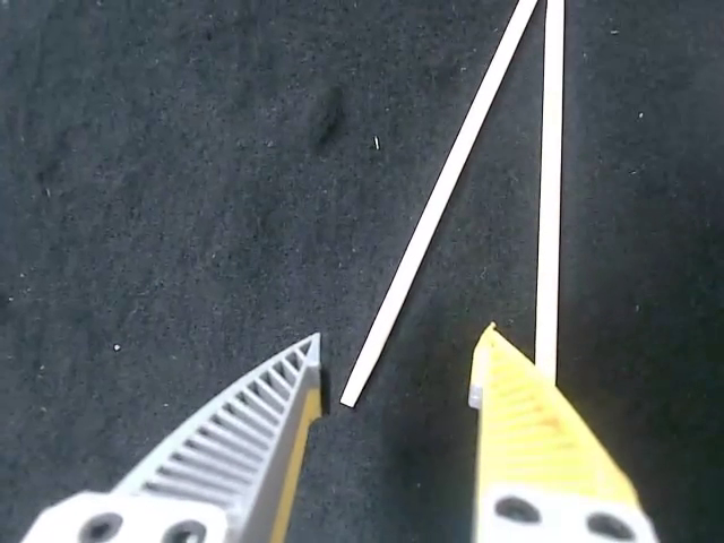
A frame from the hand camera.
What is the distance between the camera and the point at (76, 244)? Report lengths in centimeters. 18.9 cm
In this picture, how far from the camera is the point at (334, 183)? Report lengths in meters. 0.178 m
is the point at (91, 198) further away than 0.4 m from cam no
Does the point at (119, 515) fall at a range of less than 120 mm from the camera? yes
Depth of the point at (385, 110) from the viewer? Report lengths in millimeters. 182 mm
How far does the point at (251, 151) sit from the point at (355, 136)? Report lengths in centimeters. 3.8 cm
